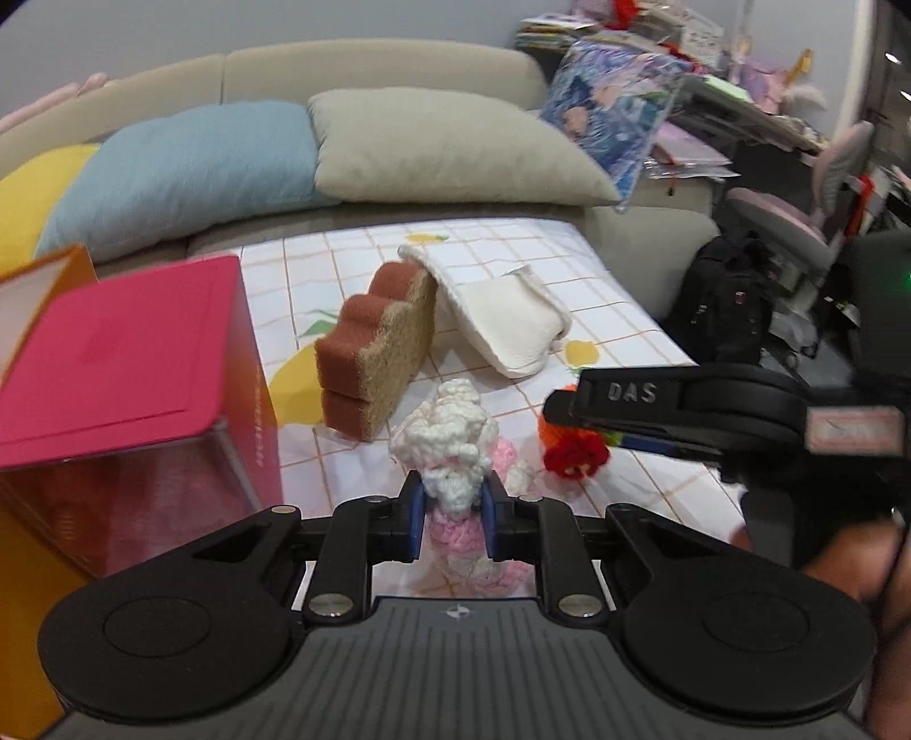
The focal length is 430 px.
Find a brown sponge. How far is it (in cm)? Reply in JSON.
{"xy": [377, 345], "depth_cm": 21.6}
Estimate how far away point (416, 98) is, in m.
0.609
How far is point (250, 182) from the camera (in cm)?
43.0
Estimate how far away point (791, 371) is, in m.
1.043
